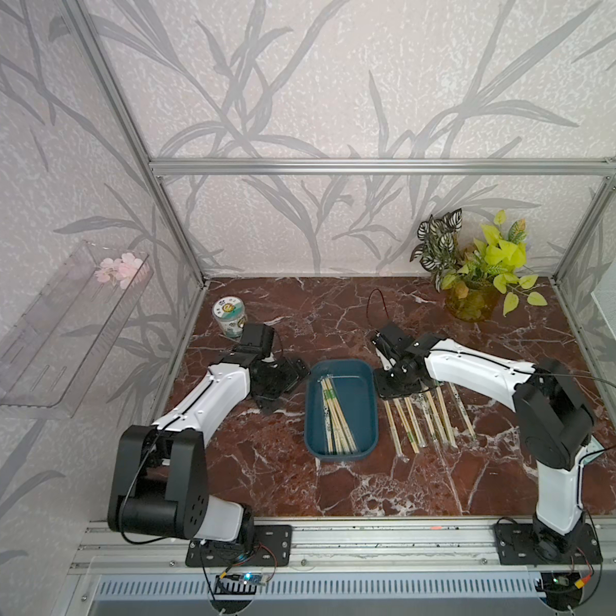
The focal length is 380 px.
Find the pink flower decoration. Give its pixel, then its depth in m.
(127, 269), 0.772 m
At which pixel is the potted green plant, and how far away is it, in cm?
(470, 277), 98.0 cm
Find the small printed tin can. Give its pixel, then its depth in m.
(228, 311), 1.032 m
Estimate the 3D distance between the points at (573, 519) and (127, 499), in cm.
66.2
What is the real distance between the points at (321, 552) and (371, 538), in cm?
10.3
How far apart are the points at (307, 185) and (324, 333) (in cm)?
41.2
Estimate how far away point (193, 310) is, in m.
1.205
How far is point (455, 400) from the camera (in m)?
0.952
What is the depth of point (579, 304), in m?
1.190
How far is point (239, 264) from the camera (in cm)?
123.1
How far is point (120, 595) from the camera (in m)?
0.704
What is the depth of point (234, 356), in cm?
65.5
